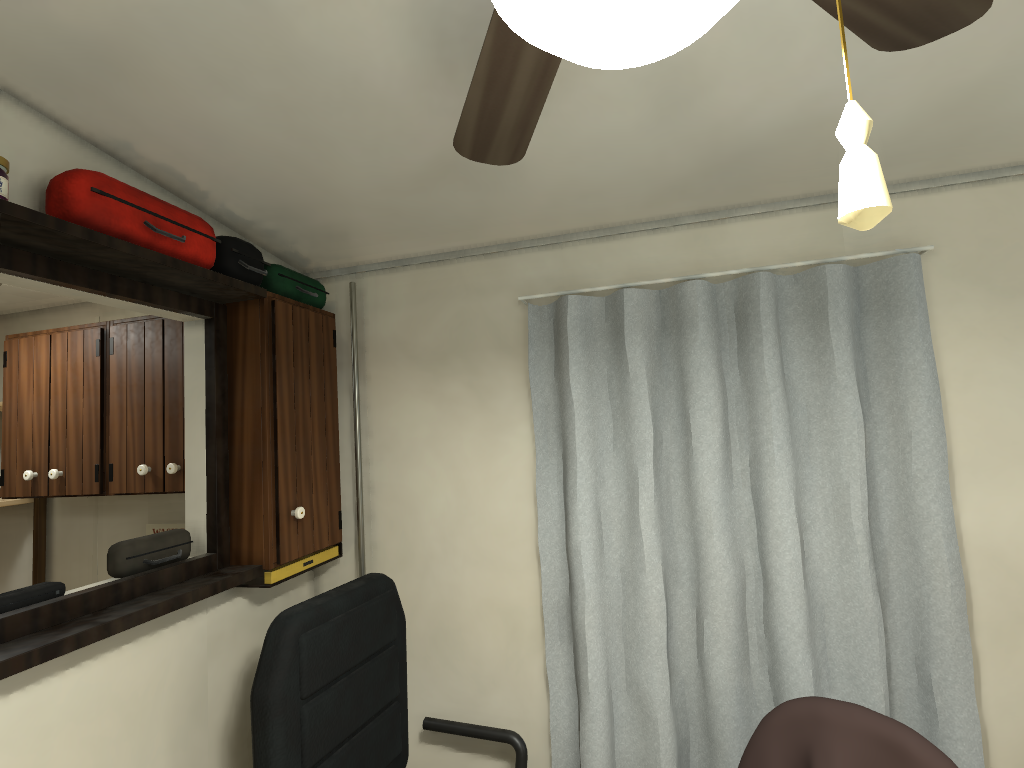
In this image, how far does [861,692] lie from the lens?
4.355 feet

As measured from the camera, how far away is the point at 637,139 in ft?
4.071

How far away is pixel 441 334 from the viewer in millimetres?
1787

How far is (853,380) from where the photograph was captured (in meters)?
1.370

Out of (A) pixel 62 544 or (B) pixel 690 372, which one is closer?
(B) pixel 690 372

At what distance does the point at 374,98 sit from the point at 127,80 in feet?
1.536

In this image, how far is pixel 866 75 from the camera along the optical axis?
1.066m

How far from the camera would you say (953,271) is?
1.417 m

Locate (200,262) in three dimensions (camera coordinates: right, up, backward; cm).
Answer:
(-77.2, 30.1, -130.7)

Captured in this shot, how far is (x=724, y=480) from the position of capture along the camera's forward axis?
145.7 cm

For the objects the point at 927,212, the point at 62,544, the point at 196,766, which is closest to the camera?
the point at 196,766

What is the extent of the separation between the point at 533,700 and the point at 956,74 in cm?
189.1

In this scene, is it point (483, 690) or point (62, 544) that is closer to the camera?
point (483, 690)

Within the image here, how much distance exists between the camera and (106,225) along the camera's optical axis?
42.38 inches

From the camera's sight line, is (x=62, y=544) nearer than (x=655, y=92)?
No

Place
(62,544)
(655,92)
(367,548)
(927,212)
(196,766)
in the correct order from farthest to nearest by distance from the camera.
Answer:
(62,544), (367,548), (927,212), (196,766), (655,92)

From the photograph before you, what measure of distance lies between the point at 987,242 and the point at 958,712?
46.86 inches

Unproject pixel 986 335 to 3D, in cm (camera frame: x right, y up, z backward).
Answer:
(124.9, 12.8, -138.8)

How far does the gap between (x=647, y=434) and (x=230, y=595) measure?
49.68 inches

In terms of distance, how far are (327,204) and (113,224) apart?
0.525 metres

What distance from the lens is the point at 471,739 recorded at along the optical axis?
1.667 metres

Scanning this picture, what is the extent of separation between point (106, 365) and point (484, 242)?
1370mm

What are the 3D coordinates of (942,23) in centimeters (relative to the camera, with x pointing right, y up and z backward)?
(54.2, 45.4, -66.4)
